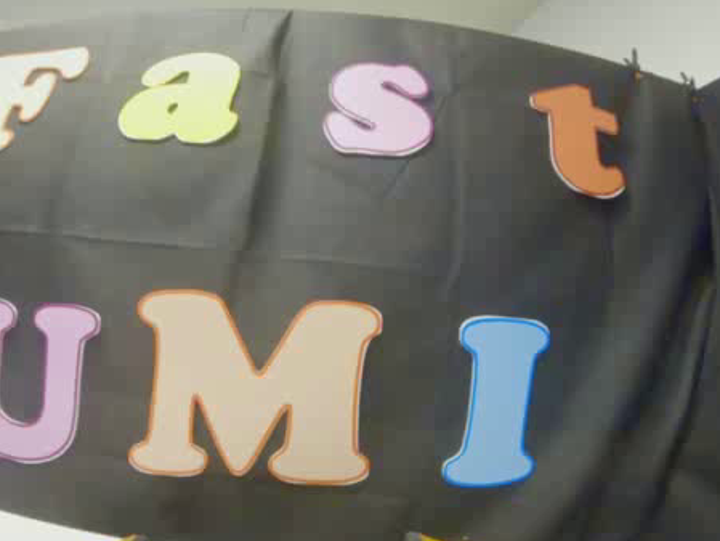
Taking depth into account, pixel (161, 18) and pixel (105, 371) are 80.4 centimetres apart.
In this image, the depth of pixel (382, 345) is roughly 74.9 centimetres.
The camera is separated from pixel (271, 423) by 69.7 centimetres.
